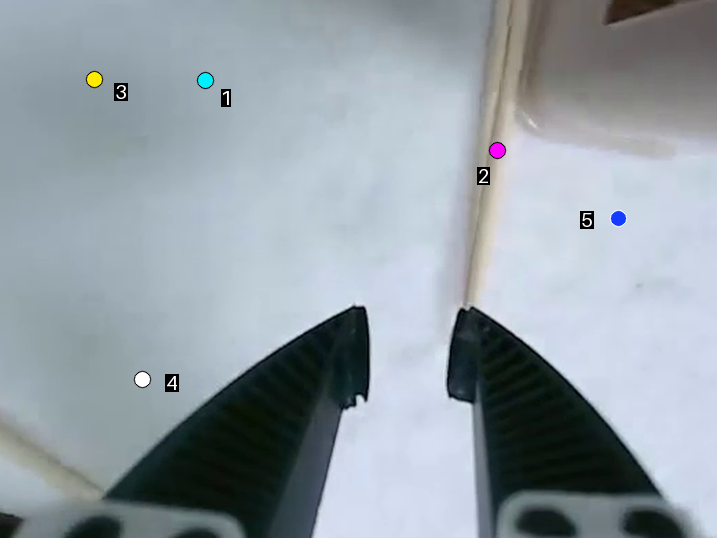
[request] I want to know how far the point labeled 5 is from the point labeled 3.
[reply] My estimate is 18.5 cm.
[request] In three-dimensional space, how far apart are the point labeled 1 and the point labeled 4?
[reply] That's roughly 10.2 cm.
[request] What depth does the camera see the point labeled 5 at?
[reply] 22.5 cm or so.
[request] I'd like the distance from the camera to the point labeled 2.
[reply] Roughly 21.6 cm from the viewpoint.
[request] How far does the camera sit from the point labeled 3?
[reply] Depth: 19.8 cm.
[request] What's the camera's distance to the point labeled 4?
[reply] About 21.8 cm.
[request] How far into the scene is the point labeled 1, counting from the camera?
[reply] Depth: 20.1 cm.
